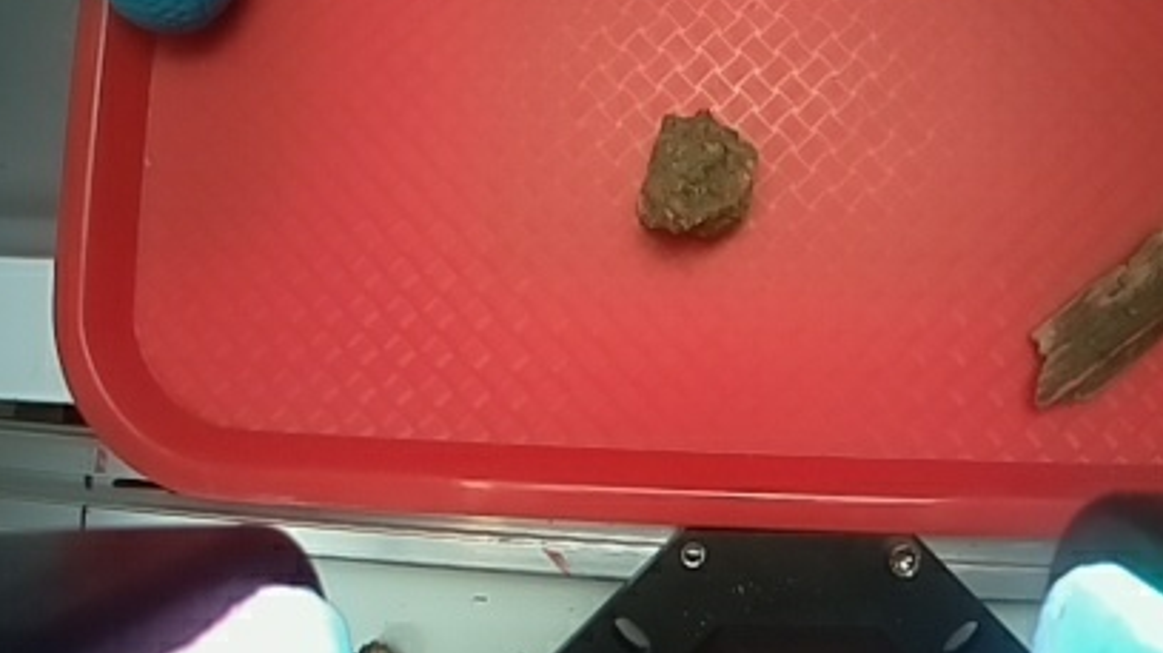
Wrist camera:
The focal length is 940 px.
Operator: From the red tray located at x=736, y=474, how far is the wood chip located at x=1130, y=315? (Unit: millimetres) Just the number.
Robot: 127
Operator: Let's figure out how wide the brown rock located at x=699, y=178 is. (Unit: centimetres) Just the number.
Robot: 3.2
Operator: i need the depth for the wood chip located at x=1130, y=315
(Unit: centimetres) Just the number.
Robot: 27.7
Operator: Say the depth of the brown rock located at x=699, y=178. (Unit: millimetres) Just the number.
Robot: 281
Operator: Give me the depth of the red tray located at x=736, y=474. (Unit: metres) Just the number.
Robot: 0.276
